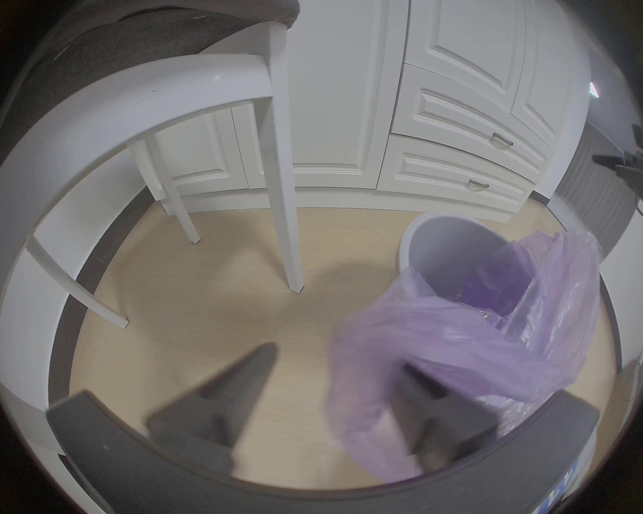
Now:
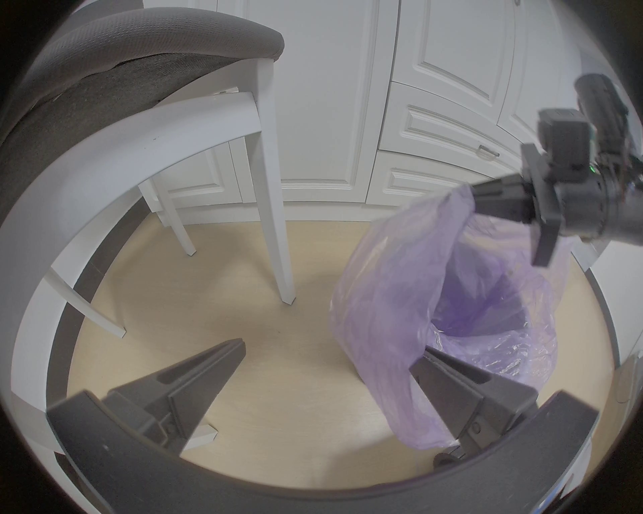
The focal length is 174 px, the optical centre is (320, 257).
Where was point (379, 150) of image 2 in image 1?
[391, 133]
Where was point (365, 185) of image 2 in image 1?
[376, 170]
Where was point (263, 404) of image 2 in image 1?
[269, 398]
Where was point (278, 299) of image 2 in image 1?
[286, 287]
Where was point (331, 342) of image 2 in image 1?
[341, 332]
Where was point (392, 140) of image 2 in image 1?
[405, 123]
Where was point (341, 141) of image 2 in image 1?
[352, 123]
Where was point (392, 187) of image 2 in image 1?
[404, 173]
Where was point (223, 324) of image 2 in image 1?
[228, 313]
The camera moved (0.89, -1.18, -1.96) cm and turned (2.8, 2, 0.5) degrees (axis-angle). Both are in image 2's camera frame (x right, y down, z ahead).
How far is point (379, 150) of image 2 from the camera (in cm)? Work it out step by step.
Match in image 1: (391, 133)
Lens distortion: too large to triangulate
Depth by eye: about 41.7 cm
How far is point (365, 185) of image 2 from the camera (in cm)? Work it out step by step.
Match in image 1: (376, 170)
Lens distortion: too large to triangulate
Depth by eye: about 50.2 cm
